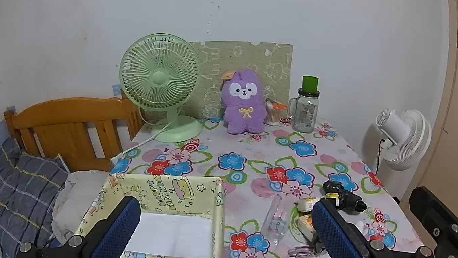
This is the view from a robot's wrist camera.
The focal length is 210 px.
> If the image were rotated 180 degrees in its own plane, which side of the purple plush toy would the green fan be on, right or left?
Right
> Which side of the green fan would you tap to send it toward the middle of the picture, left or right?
Left
